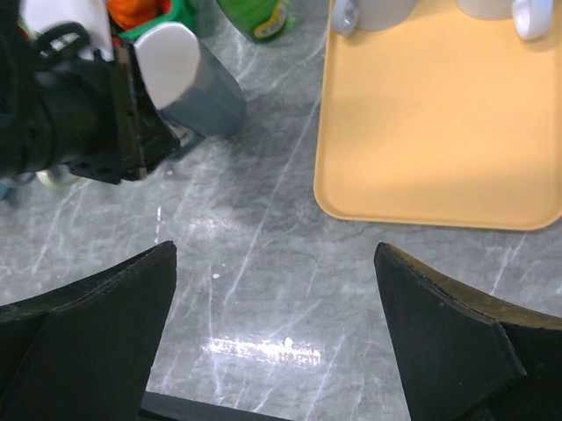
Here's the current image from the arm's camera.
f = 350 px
Input: If this photo were printed across a two-page spread, which page would the yellow tray @ (442,113) be on, right or left?
Output: right
Input: From the camera's view, which way would the mug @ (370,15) have to be slid to move it toward the gripper, left or right?
Output: left
Input: With the camera's leftward direction counted as positive, is the sideways correction the gripper needs to line up with the mug negative or positive?
Output: negative
